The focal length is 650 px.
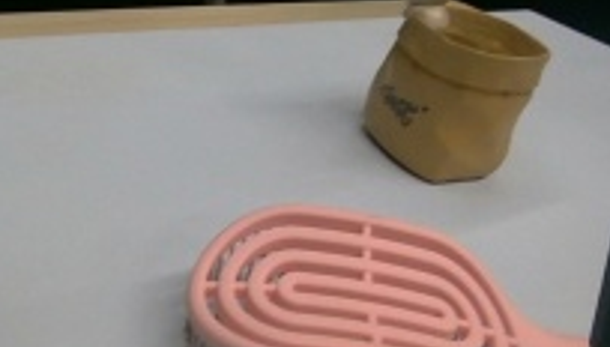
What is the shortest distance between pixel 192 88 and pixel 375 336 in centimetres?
23.9

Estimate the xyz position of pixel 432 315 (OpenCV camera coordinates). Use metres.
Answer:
(0.043, 0.050, 0.232)

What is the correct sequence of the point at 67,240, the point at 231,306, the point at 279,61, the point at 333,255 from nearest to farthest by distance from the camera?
the point at 231,306 → the point at 333,255 → the point at 67,240 → the point at 279,61

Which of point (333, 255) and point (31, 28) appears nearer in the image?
point (333, 255)

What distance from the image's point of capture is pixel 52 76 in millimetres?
375

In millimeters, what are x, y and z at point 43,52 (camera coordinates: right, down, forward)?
(-166, -77, 397)

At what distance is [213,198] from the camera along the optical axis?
0.311 m

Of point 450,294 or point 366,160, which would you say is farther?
point 366,160

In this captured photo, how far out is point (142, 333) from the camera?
0.755 feet

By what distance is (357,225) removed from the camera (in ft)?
0.811

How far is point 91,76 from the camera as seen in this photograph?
38.7cm

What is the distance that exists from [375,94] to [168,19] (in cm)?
25.1

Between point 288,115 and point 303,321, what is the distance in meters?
0.210

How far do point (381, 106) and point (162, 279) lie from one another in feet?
0.587

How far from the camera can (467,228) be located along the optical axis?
1.128 ft

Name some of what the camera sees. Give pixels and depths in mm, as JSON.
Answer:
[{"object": "brush", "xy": [363, 321], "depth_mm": 219}]

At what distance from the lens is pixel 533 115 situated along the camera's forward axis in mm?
500

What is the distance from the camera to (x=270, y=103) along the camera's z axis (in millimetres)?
412
